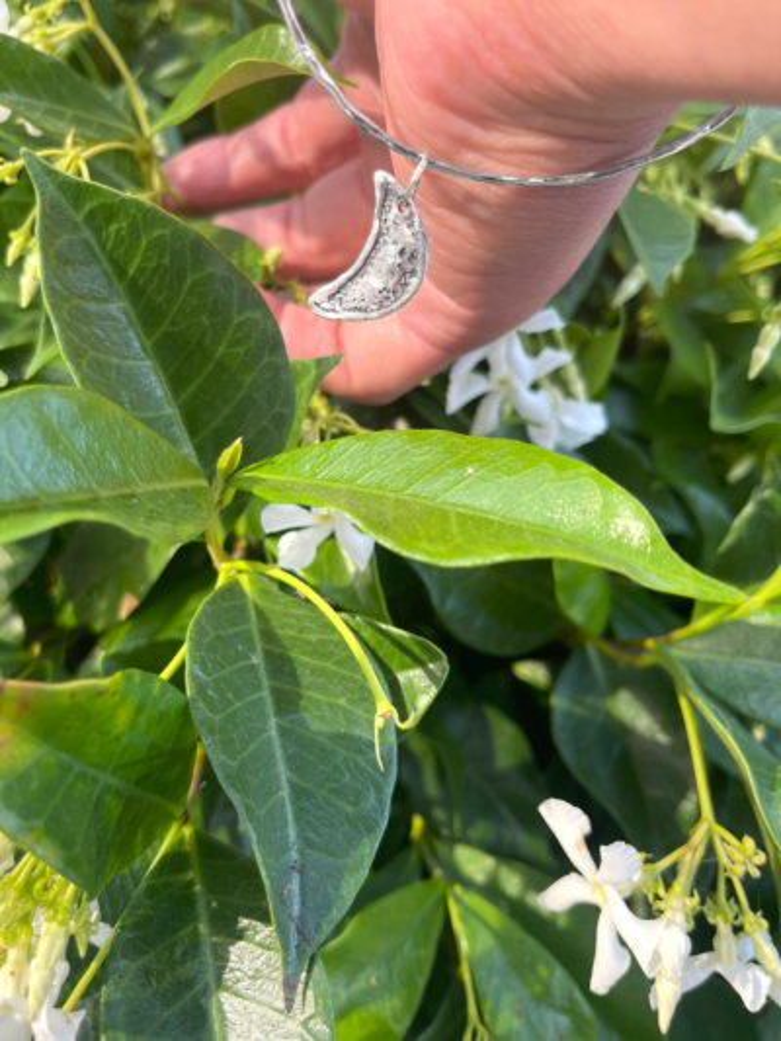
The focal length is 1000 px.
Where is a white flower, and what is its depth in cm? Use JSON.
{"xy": [602, 897], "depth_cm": 15.5}
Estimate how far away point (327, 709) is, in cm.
13.2
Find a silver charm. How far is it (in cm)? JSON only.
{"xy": [381, 260], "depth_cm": 15.5}
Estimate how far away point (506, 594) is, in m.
0.201
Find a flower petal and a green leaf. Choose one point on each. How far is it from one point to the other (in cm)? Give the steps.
Flower petal: pixel (608, 956), depth ≈ 15.4 cm
Green leaf: pixel (481, 504), depth ≈ 12.0 cm
Difference in the image plane ≈ 7.2 cm
Depth difference = 15.4 - 12.0 = 3.4 cm
Total distance = sqrt(difference in the image plane^2 + depth difference^2) = sqrt(7.2^2 + 3.4^2) = 8.0 cm
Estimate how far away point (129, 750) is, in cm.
12.8
